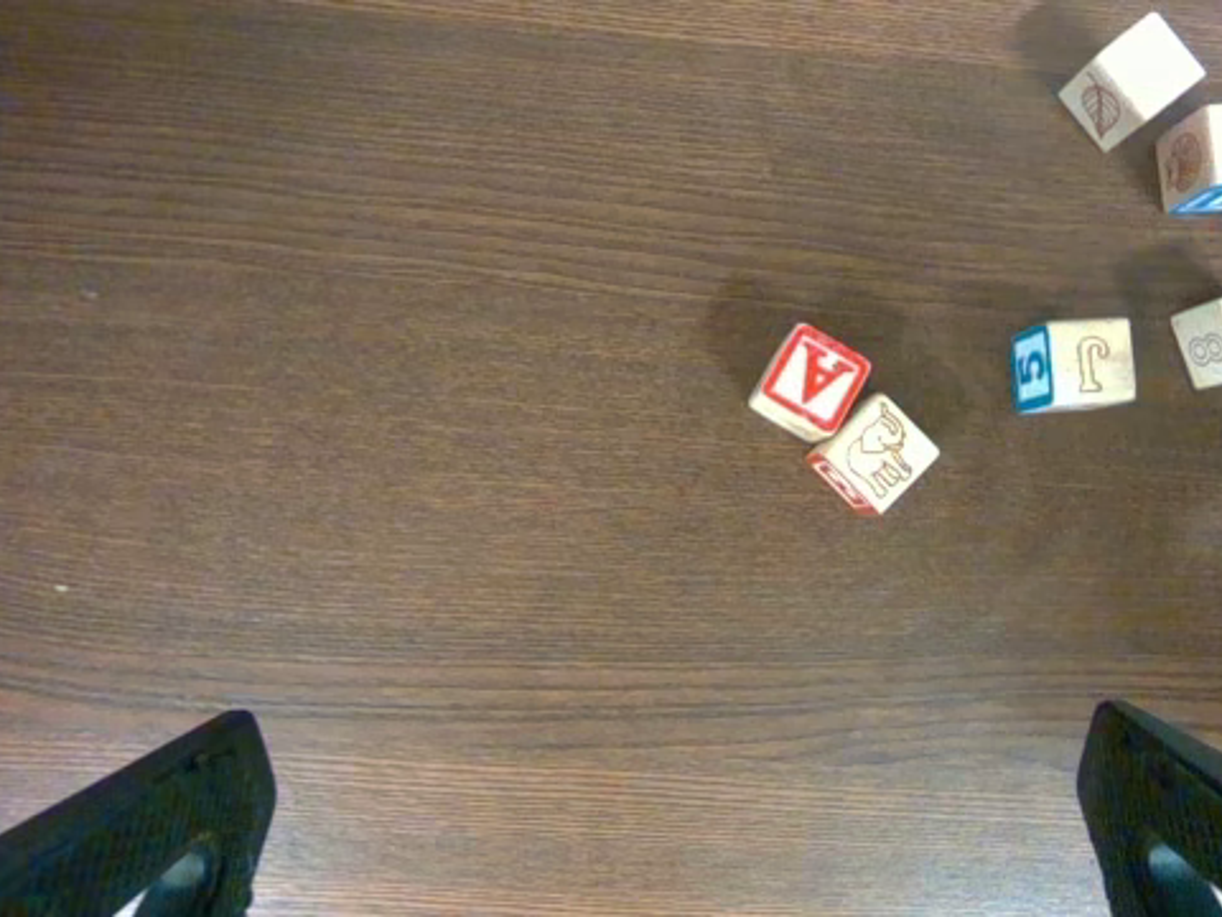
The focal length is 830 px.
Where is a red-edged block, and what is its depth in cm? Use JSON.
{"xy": [808, 390], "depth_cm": 28.5}
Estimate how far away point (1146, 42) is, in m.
0.302
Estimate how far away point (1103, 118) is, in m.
0.318
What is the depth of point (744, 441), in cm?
31.4
